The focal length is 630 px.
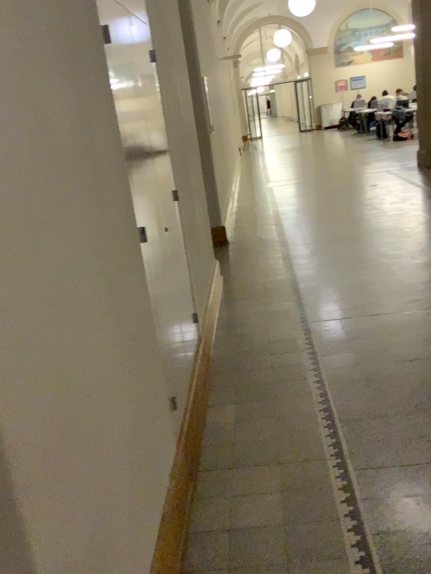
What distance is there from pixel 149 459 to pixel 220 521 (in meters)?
0.48

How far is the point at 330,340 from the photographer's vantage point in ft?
12.8

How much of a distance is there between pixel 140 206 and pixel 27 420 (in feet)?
4.93

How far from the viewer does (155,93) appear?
9.47ft

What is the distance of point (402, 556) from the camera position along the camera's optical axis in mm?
2065

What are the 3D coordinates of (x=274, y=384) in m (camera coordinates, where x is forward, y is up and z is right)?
(3.45, -0.53, 0.32)

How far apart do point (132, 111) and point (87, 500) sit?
179 centimetres

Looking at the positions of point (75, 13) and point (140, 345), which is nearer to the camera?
point (75, 13)

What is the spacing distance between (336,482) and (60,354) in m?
1.54

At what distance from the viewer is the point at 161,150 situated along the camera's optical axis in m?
2.77

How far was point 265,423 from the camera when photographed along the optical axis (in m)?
3.05

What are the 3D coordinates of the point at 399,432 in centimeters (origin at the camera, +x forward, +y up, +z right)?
(280, -65, 82)

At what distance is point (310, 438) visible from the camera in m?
2.86

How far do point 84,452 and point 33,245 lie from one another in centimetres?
50

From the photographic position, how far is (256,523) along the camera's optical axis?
233 centimetres

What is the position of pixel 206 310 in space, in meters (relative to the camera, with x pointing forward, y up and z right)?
(3.78, -0.14, -0.06)

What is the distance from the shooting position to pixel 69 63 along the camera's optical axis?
172 centimetres

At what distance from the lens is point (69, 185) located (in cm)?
157

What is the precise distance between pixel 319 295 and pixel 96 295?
322 cm
